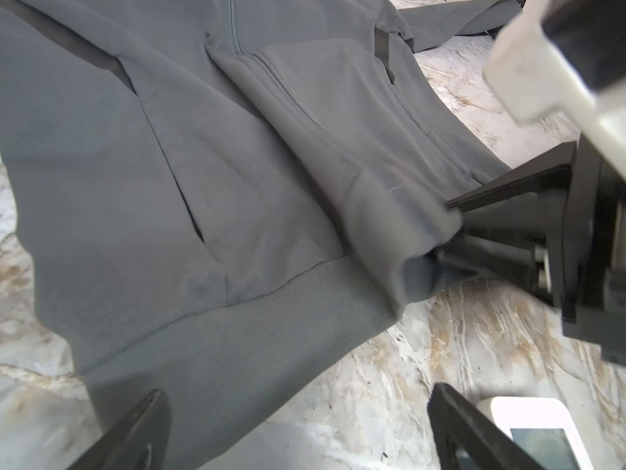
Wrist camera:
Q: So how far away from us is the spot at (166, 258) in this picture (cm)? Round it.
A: 15 cm.
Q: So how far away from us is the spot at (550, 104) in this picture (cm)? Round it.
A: 10 cm.
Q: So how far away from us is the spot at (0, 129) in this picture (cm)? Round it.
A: 18 cm.
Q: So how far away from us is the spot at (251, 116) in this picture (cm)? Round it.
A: 23 cm.
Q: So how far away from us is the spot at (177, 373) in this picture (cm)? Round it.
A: 13 cm.
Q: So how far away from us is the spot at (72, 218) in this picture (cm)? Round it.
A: 16 cm.
